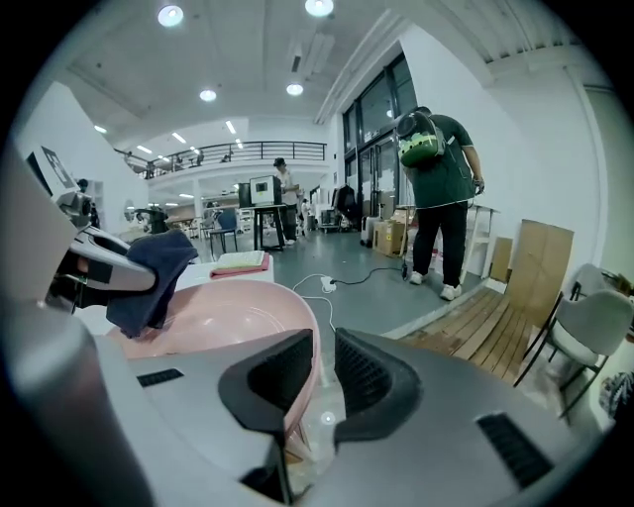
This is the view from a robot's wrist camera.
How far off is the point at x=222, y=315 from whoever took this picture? Approximately 0.17 m
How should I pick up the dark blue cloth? Pinch a fold of the fabric and lift it slowly so it doesn't snag.
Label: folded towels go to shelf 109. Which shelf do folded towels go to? Folded towels go to shelf 109.
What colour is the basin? Light pink.
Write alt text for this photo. A wide-angle gripper view of a bright, high-ceilinged workspace with a pink basin, a dark cloth and people standing in the background.
